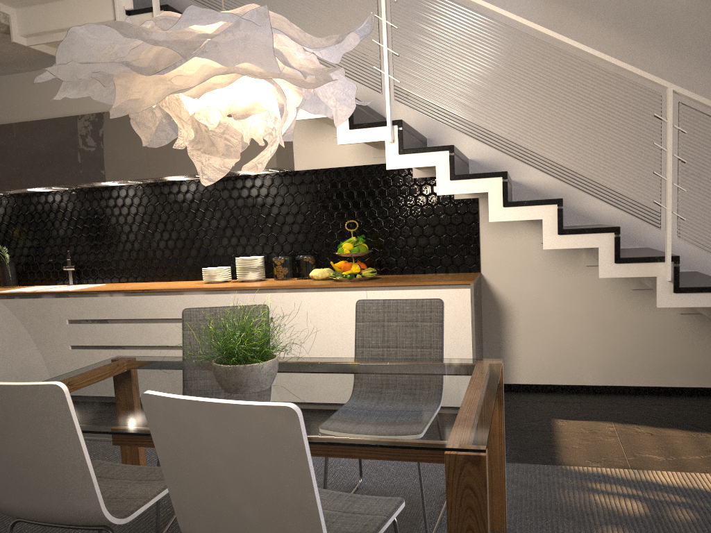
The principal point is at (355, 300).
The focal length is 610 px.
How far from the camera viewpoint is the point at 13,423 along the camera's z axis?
164 cm

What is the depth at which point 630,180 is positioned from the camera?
3.25 m

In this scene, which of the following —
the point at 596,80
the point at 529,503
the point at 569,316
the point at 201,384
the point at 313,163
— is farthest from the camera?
the point at 313,163

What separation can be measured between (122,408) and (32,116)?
4.32 metres

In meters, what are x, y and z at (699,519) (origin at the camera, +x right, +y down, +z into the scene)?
(1.41, 0.90, 2.51)

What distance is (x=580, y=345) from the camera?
4341mm

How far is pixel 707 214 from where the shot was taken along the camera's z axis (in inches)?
125

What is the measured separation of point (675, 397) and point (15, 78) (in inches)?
230

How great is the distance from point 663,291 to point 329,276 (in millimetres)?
2180

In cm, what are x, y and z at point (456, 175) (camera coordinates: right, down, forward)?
(58, -72, 353)

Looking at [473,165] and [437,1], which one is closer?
[437,1]

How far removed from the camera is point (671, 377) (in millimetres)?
4207

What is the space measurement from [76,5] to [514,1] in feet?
9.52

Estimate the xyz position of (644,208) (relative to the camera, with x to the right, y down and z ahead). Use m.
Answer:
(1.53, -0.49, 3.25)

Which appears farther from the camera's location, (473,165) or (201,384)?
(473,165)

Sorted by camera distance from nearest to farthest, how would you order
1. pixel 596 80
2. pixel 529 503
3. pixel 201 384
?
1. pixel 201 384
2. pixel 529 503
3. pixel 596 80

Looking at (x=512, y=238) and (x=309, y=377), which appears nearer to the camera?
(x=309, y=377)

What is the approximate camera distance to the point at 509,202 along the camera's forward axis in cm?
347

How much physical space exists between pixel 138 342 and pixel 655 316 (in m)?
3.70

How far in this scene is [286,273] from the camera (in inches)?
184

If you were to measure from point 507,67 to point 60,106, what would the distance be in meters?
3.85

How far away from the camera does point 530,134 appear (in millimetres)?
3356

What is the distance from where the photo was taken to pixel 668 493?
2.76 meters
